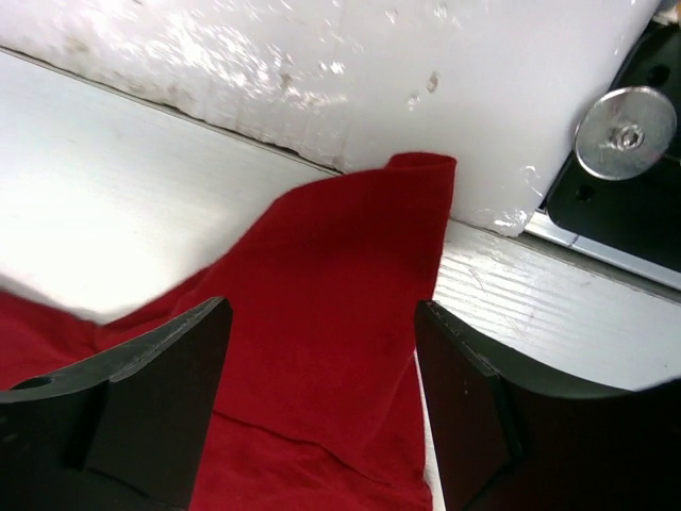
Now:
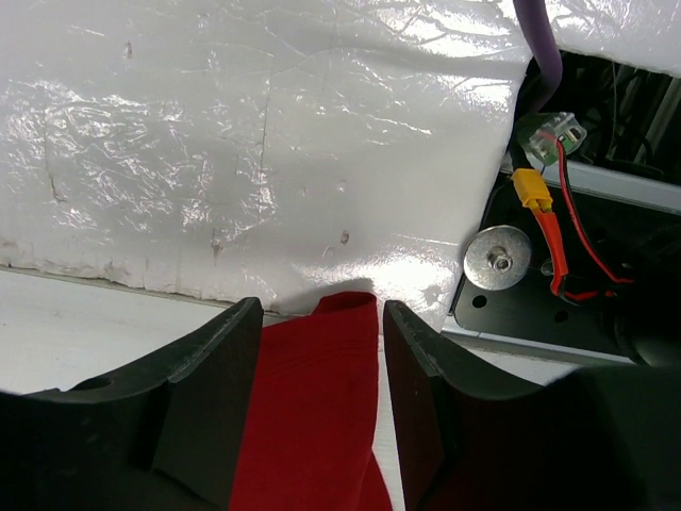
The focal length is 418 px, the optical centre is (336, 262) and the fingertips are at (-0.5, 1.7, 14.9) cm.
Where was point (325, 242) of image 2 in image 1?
[408, 87]
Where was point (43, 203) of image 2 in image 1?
[119, 5]
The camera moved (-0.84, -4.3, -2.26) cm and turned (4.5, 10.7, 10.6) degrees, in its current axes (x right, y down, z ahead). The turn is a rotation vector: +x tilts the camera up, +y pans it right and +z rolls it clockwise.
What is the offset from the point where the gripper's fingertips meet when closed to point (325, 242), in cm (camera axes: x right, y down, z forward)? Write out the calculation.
Same point in image 1: (408, 87)
Lens distortion: small
Corrected for the turn = (408, 87) rotated by (-4.5, -10.7, -10.6) degrees = (300, 123)
Parallax in y = 123 - 242 = -119 px
Pixels from centre = 123 - 262 = -139 px
Depth = (focal length * move down - pixels from centre * move ahead) / parallax = (418 * (-4.3) - (-139) * (-2.26)) / (-119) = (-1797.4 - 314.14) / (-119) = -2111.54 / (-119) = 17.7 cm
Right of the camera = (x - centre x) * depth / focal length = (325 - 336) * 17.7 / 418 = -0.5 cm
Down from the camera = (y - centre y) * depth / focal length = (242 - 262) * 17.7 / 418 = -0.8 cm
Offset = (right, down, depth) - fingertips = (-0.5, -0.8, 17.7) - (-0.5, 1.7, 14.9) = (0.0, -2.5, 2.8) cm
Between the fingers? no
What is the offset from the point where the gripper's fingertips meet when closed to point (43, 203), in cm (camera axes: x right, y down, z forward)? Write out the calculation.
Same point in image 1: (119, 5)
Lens distortion: small
Corrected for the turn = (119, 5) rotated by (-4.5, -10.7, -10.6) degrees = (-26, 72)
Parallax in y = 72 - 203 = -131 px
Pixels from centre = 72 - 262 = -190 px
Depth = (focal length * move down - pixels from centre * move ahead) / parallax = (418 * (-4.3) - (-190) * (-2.26)) / (-131) = (-1797.4 - 429.4) / (-131) = -2226.8 / (-131) = 17.0 cm
Right of the camera ~ -12.1 cm
Down from the camera ~ -2.4 cm
Offset = (right, down, depth) - fingertips = (-12.1, -2.4, 17.0) - (-0.5, 1.7, 14.9) = (-11.6, -4.1, 2.1) cm
Between the fingers? no
